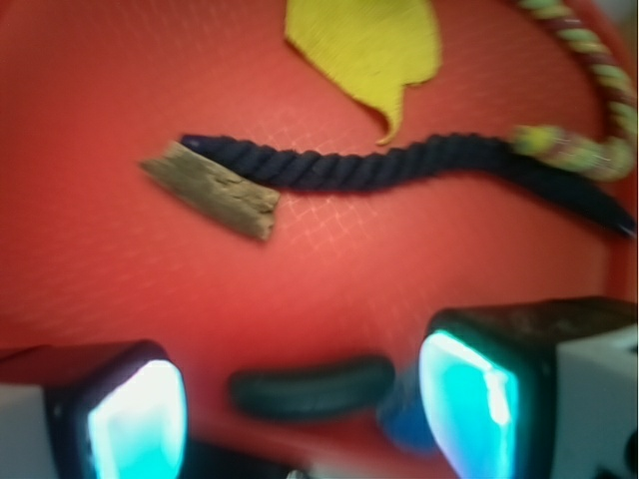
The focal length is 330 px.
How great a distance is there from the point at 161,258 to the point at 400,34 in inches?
6.80

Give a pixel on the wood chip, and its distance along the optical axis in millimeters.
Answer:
(211, 190), 151 millimeters

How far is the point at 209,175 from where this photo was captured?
0.495 feet

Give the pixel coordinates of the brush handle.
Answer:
(311, 386)

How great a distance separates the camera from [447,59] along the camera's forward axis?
0.177 meters

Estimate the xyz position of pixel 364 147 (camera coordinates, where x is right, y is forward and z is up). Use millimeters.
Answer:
(31, 166, 49)

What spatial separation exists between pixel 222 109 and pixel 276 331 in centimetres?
11.2

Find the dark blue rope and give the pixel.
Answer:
(399, 164)

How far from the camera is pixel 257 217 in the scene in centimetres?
15.2

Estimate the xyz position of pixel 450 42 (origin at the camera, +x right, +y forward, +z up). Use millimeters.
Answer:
(83, 178, 114)

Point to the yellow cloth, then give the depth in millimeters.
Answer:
(363, 45), 172 millimeters

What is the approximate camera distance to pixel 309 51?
16.9 centimetres

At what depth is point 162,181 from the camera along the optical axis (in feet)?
0.508

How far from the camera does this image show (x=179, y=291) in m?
0.152

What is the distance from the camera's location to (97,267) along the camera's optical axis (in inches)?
5.91

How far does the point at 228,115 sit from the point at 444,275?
0.442 ft

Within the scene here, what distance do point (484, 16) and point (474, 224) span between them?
0.126m

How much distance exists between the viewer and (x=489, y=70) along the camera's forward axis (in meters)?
0.179
